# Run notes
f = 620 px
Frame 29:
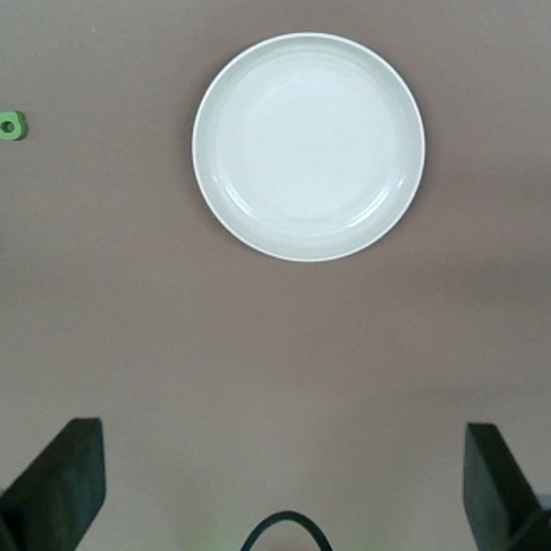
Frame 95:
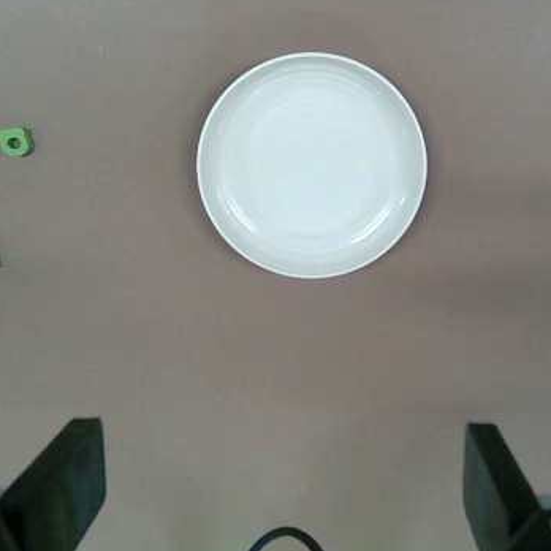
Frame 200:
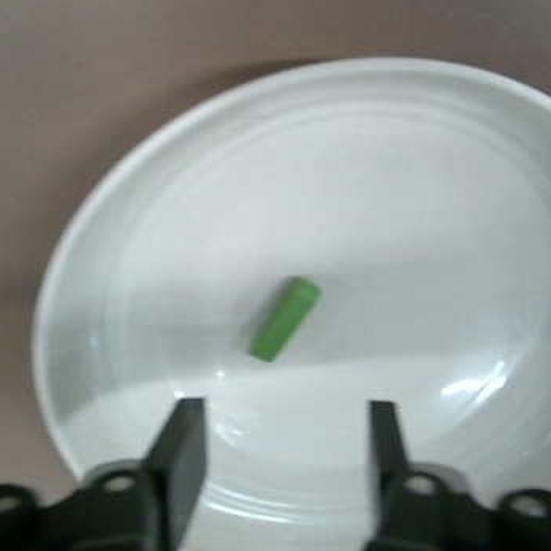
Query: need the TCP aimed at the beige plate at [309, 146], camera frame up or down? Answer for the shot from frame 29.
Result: Up, toward the beige plate at [309, 146].
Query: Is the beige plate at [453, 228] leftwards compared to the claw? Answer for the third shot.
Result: no
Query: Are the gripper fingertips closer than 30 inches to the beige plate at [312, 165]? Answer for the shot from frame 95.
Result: yes
